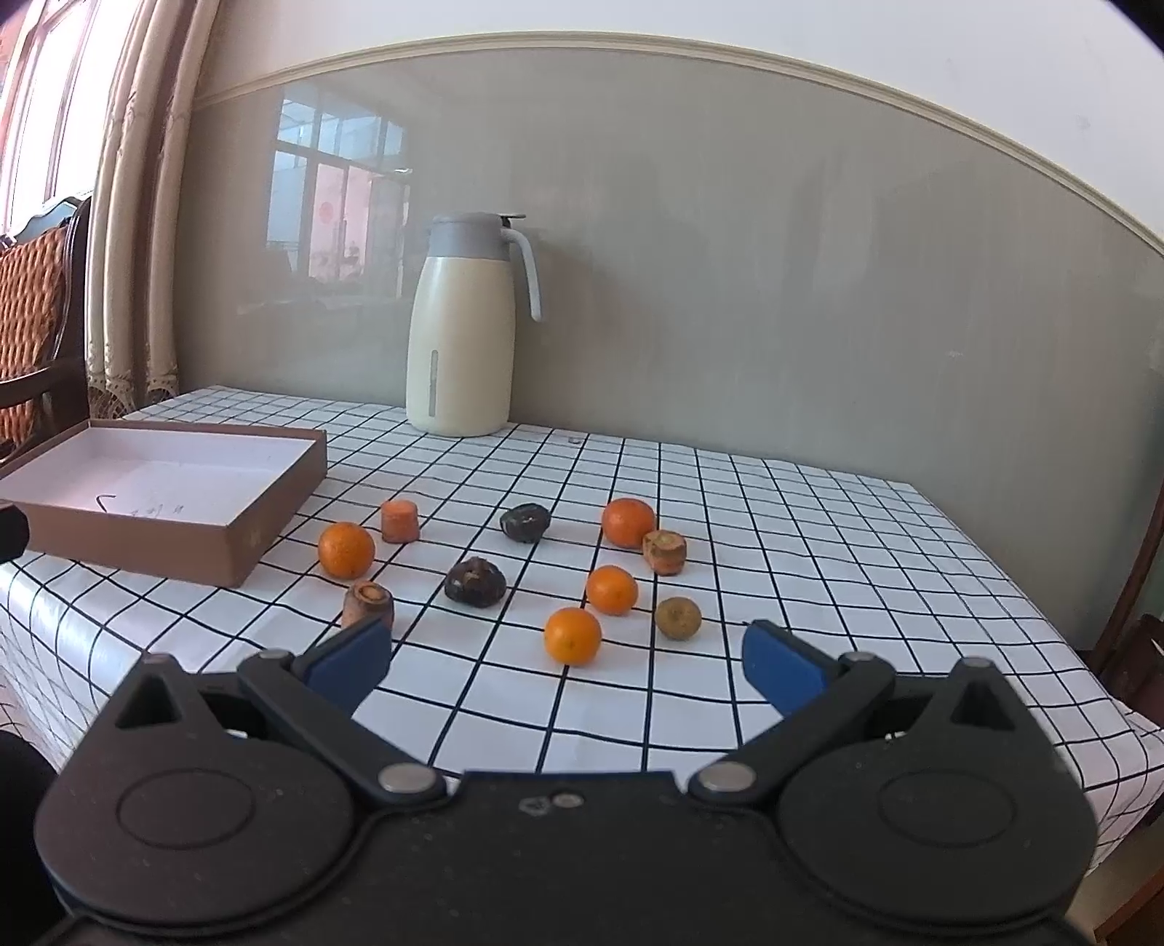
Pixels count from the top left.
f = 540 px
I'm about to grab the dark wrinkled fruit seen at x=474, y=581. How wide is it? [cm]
3.6 centimeters
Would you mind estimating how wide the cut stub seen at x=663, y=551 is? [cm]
3.3 centimeters
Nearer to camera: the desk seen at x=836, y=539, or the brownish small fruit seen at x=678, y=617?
the brownish small fruit
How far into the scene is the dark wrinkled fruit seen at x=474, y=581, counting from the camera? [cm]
32.6 centimeters
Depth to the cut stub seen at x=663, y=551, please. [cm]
38.9 centimeters
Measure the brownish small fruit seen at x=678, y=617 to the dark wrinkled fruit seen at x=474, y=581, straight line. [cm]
12.6 centimeters
